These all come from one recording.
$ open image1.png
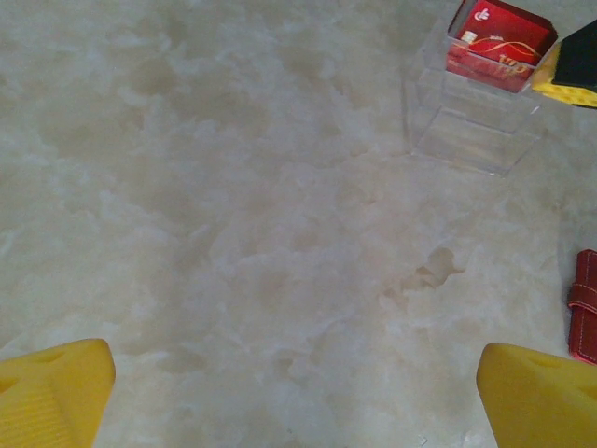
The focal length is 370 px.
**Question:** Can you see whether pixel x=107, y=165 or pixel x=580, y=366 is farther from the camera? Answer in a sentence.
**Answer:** Of the pair pixel x=107, y=165 and pixel x=580, y=366, the one farther out is pixel x=107, y=165.

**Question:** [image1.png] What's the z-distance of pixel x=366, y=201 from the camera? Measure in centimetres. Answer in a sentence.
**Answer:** The range from the camera to pixel x=366, y=201 is 30.4 centimetres.

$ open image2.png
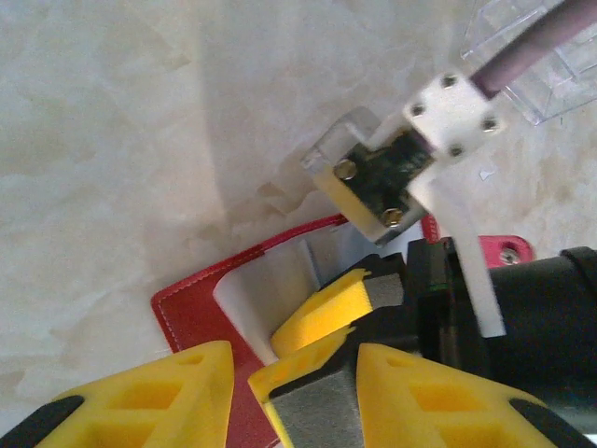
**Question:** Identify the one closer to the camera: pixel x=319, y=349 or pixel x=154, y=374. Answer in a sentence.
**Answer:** Comparing pixel x=319, y=349 with pixel x=154, y=374, the nearer to the camera is pixel x=154, y=374.

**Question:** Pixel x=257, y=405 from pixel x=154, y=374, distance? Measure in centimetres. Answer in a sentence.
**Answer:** A straight line from pixel x=257, y=405 to pixel x=154, y=374 would be 13.2 centimetres long.

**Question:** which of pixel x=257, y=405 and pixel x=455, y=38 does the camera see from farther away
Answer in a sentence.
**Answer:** Comparing pixel x=455, y=38 and pixel x=257, y=405, the more distant object is pixel x=455, y=38.

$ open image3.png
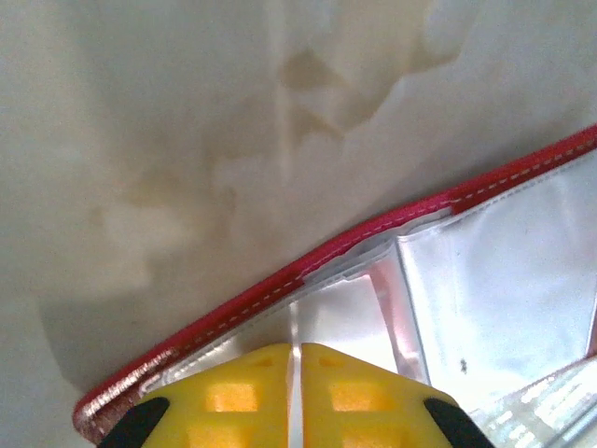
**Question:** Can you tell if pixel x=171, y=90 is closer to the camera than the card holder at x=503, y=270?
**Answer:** yes

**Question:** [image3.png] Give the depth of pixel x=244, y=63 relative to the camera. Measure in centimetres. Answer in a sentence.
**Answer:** Pixel x=244, y=63 appears at a camera distance of 6.7 centimetres.

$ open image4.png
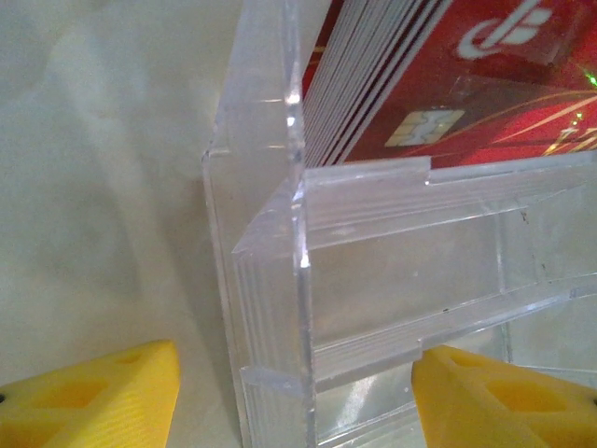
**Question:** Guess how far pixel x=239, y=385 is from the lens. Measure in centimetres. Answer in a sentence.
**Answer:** The depth of pixel x=239, y=385 is 10.6 centimetres.

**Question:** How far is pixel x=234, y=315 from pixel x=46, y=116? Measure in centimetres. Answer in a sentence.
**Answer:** Taking depth into account, pixel x=234, y=315 and pixel x=46, y=116 are 6.9 centimetres apart.

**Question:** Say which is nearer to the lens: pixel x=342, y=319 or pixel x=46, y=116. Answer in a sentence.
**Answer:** In this photo, of pixel x=342, y=319 and pixel x=46, y=116, the one closer to the camera is pixel x=46, y=116.

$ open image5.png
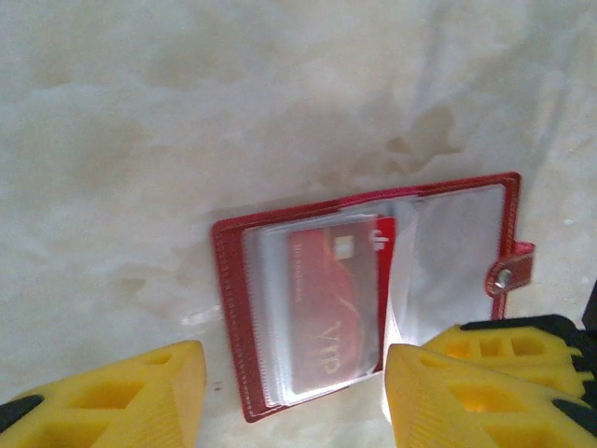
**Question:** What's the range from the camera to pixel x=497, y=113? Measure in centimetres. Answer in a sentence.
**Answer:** Relative to the camera, pixel x=497, y=113 sits at a depth of 18.8 centimetres.

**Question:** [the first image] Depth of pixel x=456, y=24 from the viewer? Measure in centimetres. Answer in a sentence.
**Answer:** Pixel x=456, y=24 sits 30.9 centimetres from the camera.

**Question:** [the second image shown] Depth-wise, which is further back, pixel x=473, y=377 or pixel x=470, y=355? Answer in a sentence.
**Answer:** Ranking pixel x=473, y=377 and pixel x=470, y=355 by depth, the farther comes out as pixel x=470, y=355.

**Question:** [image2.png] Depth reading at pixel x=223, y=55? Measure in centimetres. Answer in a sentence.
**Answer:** From where the picture was taken, pixel x=223, y=55 is about 16.8 centimetres away.

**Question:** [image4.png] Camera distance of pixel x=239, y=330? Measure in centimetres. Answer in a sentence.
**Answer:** The distance from the camera to pixel x=239, y=330 is 10.5 centimetres.

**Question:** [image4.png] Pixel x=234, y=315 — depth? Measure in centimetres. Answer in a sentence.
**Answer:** Pixel x=234, y=315 lies at roughly 10.5 centimetres from the camera.

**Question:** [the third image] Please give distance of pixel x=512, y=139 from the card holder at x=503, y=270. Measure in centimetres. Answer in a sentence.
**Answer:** Measured point to point, pixel x=512, y=139 and the card holder at x=503, y=270 are 4.4 centimetres apart.

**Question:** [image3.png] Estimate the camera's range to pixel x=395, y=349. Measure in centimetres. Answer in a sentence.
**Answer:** Pixel x=395, y=349 has a depth from the camera of 11.7 centimetres.

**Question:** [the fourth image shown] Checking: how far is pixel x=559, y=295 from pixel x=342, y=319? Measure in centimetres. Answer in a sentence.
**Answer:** The real-world distance between pixel x=559, y=295 and pixel x=342, y=319 is approximately 10.6 centimetres.

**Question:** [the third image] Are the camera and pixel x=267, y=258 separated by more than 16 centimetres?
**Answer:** no

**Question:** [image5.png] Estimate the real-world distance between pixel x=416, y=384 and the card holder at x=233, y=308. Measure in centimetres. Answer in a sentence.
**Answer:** The card holder at x=233, y=308 lies at a distance from pixel x=416, y=384 of about 10.7 centimetres.

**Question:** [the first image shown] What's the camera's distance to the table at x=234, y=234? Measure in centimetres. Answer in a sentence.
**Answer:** From where the picture was taken, the table at x=234, y=234 is about 26.6 centimetres away.

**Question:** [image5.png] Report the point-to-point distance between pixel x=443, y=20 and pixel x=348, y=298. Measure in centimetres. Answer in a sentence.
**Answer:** The direct distance between pixel x=443, y=20 and pixel x=348, y=298 works out to 13.6 centimetres.

